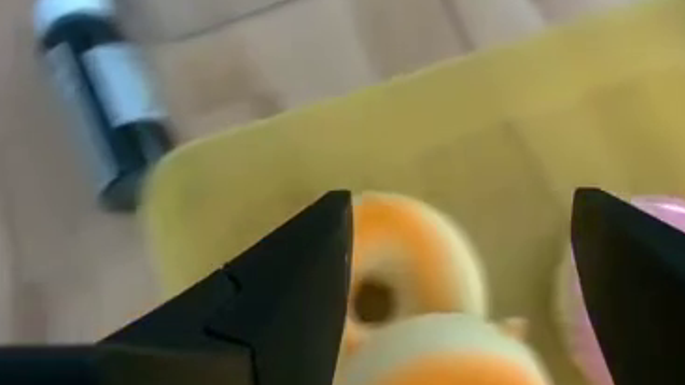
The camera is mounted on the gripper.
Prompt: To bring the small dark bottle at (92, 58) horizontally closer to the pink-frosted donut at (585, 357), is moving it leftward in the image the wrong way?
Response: yes

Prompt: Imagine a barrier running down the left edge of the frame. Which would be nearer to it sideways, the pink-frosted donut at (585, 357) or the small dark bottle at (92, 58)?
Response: the small dark bottle

